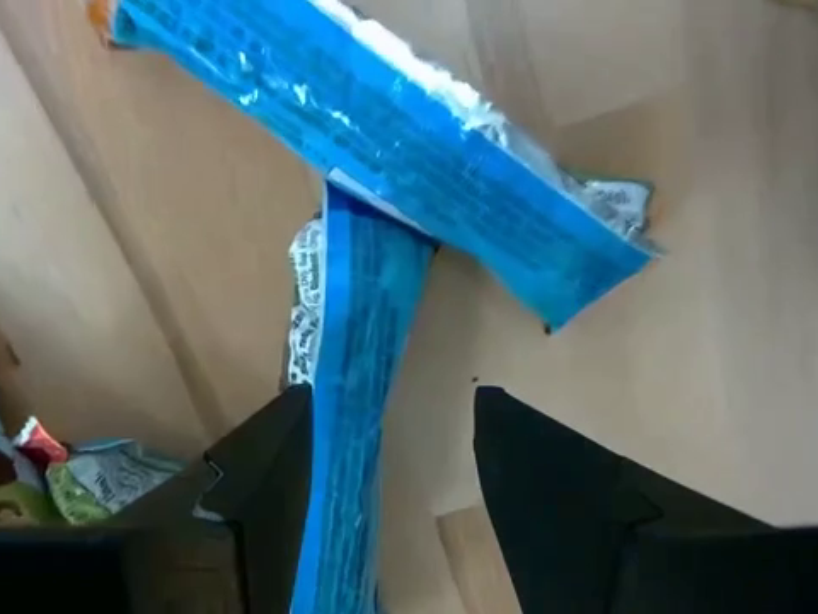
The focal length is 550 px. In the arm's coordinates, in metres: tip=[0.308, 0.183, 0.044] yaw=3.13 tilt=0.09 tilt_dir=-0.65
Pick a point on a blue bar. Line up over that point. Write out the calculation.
Blue bar: pixel (351, 393)
Spot straight below the gripper: (394, 380)
Error right in the image ≈ -0.010 m
Error up in the image ≈ -0.001 m
Image right, in the arm's axes = (cos(yaw), sin(yaw)) = (cos(3.13), sin(3.13)) = (-1.000, 0.012)
Image up, in the arm's axes = (-sin(yaw), cos(yaw)) = (-0.012, -1.000)
Move = error right × image right + error up × image up = -0.010 × (-1.000, 0.012) + (-0.001) × (-0.012, -1.000) = (0.010, 0.001) m
Goal = tip + move = (0.308, 0.183) + (0.010, 0.001) = (0.318, 0.184) m
Distance to move = √(0.010² + 0.001²) = 0.010 m
Lined up already (within 0.02 m)? 0.010 < 0.02, so yes
